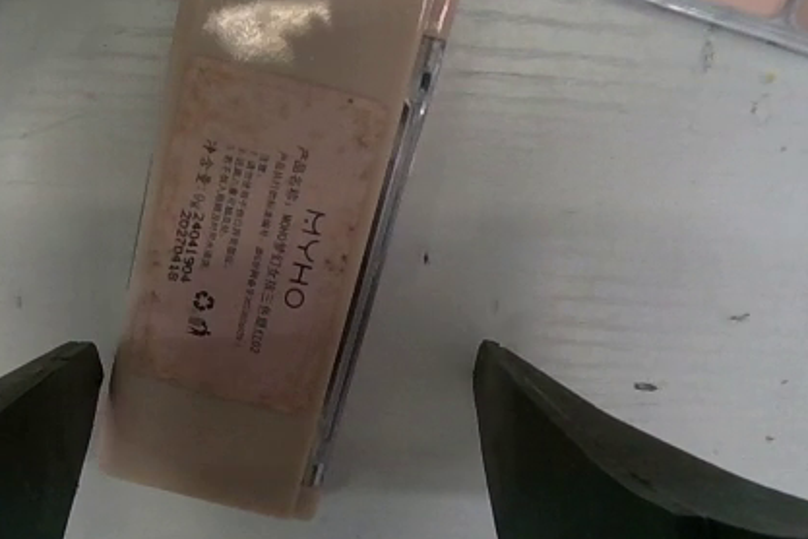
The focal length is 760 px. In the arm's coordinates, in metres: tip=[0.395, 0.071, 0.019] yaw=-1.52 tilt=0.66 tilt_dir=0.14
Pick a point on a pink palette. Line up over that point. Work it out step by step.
Pink palette: pixel (278, 212)
Spot straight below the gripper: (284, 365)
Offset right in the picture ≈ 0.000 m
Offset up in the picture ≈ 0.031 m
Picture right, in the arm's axes = (cos(yaw), sin(yaw)) = (cos(-1.52), sin(-1.52)) = (0.051, -0.999)
Picture up, in the arm's axes = (-sin(yaw), cos(yaw)) = (0.999, 0.051)
Move = offset right × picture right + offset up × picture up = 0.000 × (0.051, -0.999) + 0.031 × (0.999, 0.051) = (0.031, 0.002) m
Target = tip + move = (0.395, 0.071) + (0.031, 0.002) = (0.426, 0.073) m
Distance to move = √(0.031² + 0.002²) = 0.031 m
Lined up already (within 0.02 m)? 0.031 ≥ 0.02, so no
